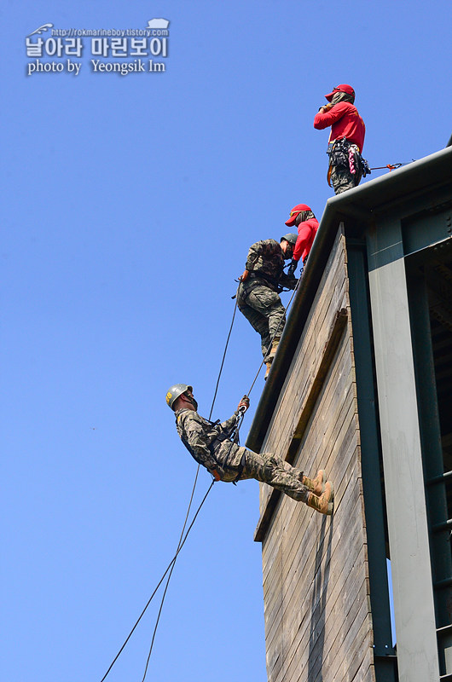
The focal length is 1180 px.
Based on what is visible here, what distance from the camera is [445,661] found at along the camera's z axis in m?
8.74

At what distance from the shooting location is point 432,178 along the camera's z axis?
34.2ft

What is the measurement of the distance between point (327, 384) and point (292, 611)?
2641 millimetres

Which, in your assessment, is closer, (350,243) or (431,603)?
(431,603)

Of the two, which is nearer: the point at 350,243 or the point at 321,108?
the point at 350,243

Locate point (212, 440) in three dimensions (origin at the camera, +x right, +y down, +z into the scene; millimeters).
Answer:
(-143, 1073, 12695)

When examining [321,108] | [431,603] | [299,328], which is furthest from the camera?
[321,108]

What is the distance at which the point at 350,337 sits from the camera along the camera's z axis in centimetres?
1059

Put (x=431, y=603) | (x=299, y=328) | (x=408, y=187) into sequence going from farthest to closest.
1. (x=299, y=328)
2. (x=408, y=187)
3. (x=431, y=603)

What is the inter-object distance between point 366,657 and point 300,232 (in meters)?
8.31

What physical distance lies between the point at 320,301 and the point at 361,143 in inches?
159

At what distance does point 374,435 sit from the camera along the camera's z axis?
1015 cm

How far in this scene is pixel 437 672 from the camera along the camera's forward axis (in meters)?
8.64

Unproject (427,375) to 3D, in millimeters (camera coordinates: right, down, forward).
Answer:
(1730, 296, 10086)

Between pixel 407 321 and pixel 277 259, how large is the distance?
717 centimetres

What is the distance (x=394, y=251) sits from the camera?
10594 mm

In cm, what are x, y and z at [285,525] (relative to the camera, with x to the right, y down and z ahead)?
(67, 210, 1338)

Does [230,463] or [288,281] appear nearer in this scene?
[230,463]

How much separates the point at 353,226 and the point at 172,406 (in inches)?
133

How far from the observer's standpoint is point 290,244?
17.3 metres

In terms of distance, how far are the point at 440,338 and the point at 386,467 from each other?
2.39 meters

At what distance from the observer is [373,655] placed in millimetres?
9000

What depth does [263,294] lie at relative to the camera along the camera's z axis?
1686cm
